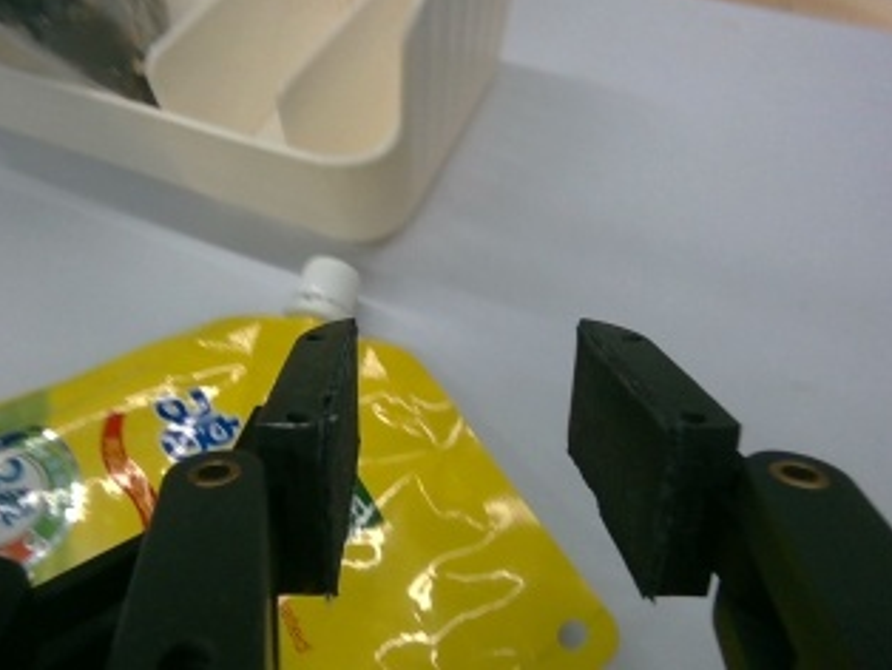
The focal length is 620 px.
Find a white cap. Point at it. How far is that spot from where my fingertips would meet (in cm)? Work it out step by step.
Where the fingertips would meet: at (462, 376), depth ≈ 11.2 cm
White cap: at (325, 296), depth ≈ 19.4 cm
Ahead = object depth - fingertip depth = 19.4 - 11.2 = 8.2 cm
Right of the fingertips ≈ -3.6 cm
Down from the fingertips ≈ -1.9 cm
Distance = sqrt(ahead^2 + right^2 + down^2) = sqrt(8.2^2 + (-3.6)^2 + (-1.9)^2) = 9.2 cm
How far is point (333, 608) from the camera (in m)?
0.16
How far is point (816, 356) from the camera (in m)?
0.20
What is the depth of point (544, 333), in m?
0.21
